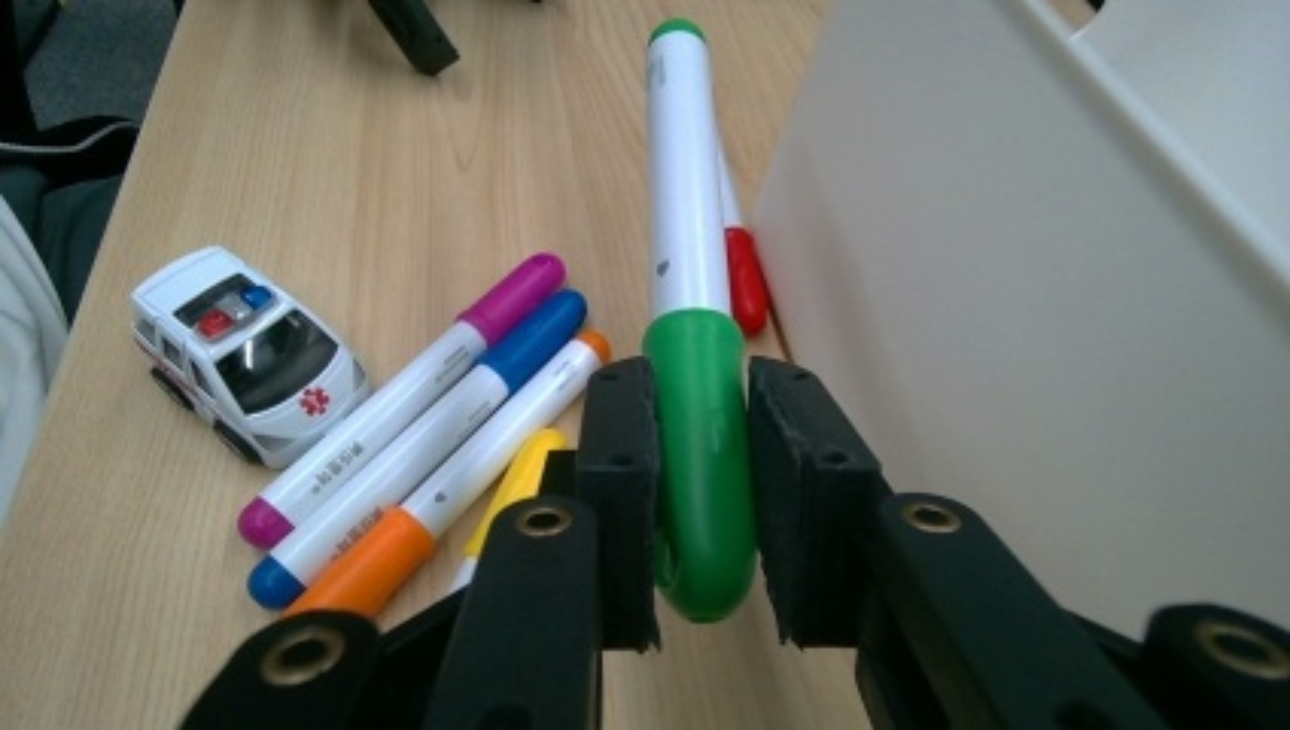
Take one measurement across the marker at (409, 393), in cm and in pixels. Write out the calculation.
Actual span: about 13.1 cm
Endpoints: (245, 538), (558, 262)
Apparent span = sqrt((558 - 245)^2 + (538 - 262)^2) = 417 px
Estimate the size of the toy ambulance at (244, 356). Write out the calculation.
Actual span: about 6.3 cm
Endpoints: (158, 271), (322, 434)
Apparent span = sqrt((322 - 158)^2 + (434 - 271)^2) = 231 px
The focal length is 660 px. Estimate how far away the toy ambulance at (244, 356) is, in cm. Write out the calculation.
Distance from the camera = focal length * actual span / apparent span = 660 * 6.3 / 231 = 18.0 cm
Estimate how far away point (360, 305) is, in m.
0.23
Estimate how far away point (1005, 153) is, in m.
0.14
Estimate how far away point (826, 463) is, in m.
0.08
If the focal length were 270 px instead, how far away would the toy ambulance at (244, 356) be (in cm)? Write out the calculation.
Distance from the camera = focal length * actual span / apparent span = 270 * 6.3 / 231 = 7.4 cm
